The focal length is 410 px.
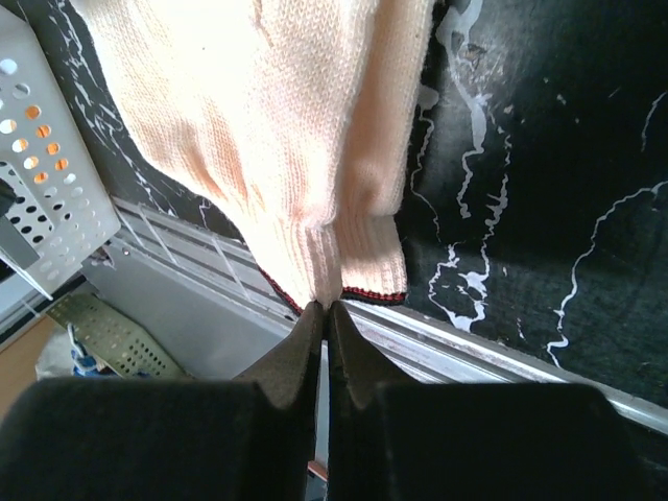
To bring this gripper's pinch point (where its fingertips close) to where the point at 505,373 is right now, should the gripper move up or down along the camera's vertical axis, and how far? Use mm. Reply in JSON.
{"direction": "down", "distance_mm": 32}

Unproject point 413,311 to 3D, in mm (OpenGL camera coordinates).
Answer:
(36, -26, -186)

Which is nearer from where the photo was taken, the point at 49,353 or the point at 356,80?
the point at 356,80

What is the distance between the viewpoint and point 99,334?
0.752m

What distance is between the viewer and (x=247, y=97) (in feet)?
0.370

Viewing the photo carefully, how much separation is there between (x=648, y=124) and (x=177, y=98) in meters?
0.137

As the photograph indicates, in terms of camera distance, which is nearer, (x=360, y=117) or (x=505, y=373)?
(x=360, y=117)

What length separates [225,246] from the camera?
0.264 metres

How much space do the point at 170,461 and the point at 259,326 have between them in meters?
0.311

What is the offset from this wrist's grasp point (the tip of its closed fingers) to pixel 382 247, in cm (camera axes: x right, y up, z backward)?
(2.0, 2.2, 0.2)

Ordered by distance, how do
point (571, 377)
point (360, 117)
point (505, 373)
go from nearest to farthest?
1. point (360, 117)
2. point (571, 377)
3. point (505, 373)

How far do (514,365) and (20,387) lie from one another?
2.998 feet

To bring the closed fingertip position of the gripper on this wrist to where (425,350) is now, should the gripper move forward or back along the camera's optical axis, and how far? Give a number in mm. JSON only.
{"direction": "forward", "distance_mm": 55}

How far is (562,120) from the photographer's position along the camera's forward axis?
0.093 m

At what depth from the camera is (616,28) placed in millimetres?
76

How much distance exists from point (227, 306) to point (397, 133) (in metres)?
0.274

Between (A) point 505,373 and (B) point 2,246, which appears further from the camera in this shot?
(B) point 2,246

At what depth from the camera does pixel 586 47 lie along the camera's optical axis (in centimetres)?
8.1

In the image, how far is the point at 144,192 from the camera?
0.285m

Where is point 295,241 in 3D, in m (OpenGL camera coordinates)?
(-0.013, 0.004, -0.134)

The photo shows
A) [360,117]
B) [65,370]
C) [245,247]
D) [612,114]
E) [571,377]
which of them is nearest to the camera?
[612,114]

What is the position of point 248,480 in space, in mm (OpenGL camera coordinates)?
(-7, -17, -31)

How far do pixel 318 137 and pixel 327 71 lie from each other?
1.7cm

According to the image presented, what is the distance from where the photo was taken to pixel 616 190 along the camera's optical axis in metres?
0.097

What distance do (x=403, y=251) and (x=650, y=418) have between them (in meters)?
0.105

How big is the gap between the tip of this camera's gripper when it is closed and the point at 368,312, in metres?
0.066

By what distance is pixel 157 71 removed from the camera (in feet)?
0.463
